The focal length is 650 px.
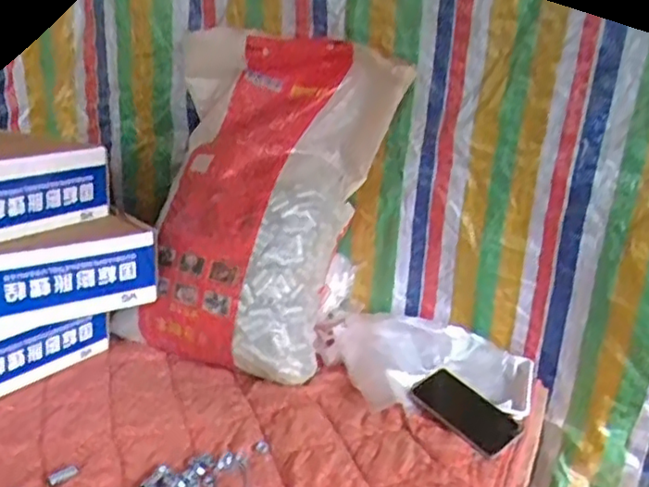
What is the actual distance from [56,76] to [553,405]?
3.209 feet

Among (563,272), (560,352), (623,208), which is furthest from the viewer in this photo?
(560,352)

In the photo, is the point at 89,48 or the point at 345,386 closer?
the point at 345,386

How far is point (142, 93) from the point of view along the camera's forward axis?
1.07m

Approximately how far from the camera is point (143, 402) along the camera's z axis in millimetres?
915

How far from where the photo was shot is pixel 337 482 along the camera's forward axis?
0.76 metres

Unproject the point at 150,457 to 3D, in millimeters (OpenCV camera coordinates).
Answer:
(-211, 260, 784)

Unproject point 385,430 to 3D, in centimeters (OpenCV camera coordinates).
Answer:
(8.3, 25.4, 87.8)

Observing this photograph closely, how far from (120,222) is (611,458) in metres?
0.84

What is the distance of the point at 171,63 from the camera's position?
1.01 m

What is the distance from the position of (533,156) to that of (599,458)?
0.52m

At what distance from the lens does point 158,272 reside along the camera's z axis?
36.35 inches

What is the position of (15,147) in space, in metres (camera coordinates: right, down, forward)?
(-0.506, -0.157, 1.058)

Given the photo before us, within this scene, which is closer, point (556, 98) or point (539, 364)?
point (556, 98)

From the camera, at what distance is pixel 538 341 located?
1.00m

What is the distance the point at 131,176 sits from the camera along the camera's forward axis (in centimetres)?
113.5

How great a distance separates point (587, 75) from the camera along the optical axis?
0.71 m

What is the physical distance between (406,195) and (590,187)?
270 mm

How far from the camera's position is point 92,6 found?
104.6cm

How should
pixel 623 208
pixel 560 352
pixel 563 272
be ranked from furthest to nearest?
pixel 560 352, pixel 563 272, pixel 623 208

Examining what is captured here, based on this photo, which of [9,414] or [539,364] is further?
[539,364]

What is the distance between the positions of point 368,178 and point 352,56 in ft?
0.66

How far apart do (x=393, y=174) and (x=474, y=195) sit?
13.2 cm
